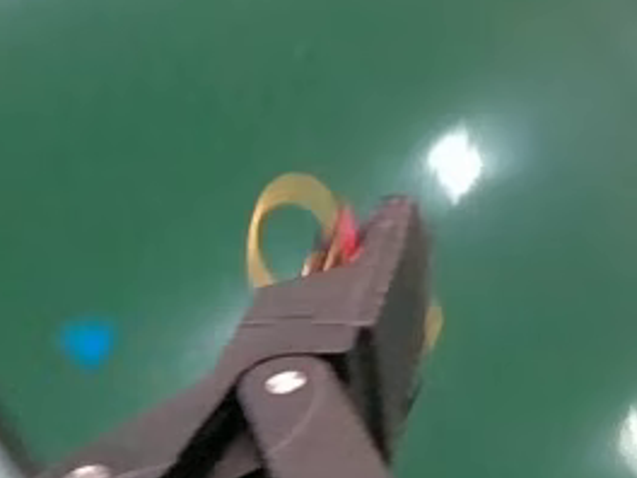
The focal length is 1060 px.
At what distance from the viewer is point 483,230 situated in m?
2.30

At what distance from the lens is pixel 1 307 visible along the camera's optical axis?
149.9 cm

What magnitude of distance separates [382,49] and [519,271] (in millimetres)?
574

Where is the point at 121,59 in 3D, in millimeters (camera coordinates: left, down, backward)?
(296, -286, -1780)

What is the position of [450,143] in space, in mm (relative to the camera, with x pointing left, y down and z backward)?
(-291, -210, -2320)

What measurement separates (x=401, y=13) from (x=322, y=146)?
495 mm

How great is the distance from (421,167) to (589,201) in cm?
66.5

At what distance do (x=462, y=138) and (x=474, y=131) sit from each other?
57 millimetres

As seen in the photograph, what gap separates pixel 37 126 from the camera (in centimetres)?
163.3

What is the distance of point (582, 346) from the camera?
241.5cm

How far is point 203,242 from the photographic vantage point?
1.77 m

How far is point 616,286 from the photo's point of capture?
2.62 metres

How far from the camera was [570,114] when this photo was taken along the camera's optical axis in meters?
2.76

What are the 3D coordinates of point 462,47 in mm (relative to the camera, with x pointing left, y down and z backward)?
(-340, -455, -2485)

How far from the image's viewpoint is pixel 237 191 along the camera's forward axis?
185.2cm

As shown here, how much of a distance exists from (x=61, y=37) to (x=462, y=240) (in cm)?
90.8

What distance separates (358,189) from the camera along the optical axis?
206.9cm
